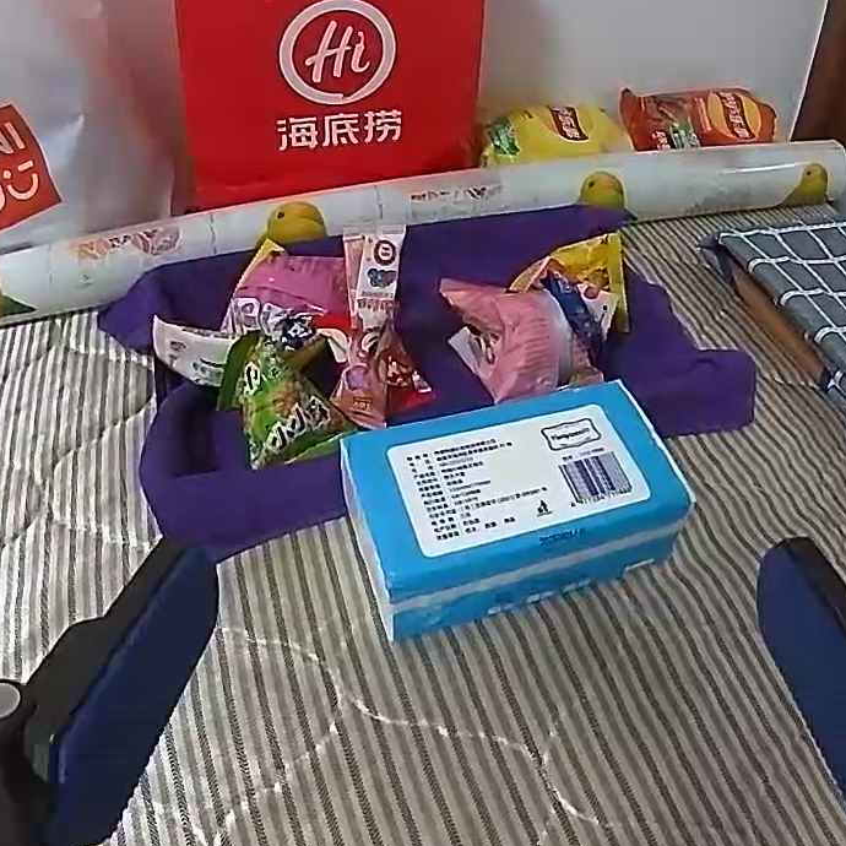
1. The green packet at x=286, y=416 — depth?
39.7 centimetres
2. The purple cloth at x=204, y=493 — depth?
35.7 centimetres
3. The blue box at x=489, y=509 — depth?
33.9 centimetres
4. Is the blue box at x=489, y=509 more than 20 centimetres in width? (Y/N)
N
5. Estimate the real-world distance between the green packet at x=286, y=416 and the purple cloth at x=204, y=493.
6.4 centimetres
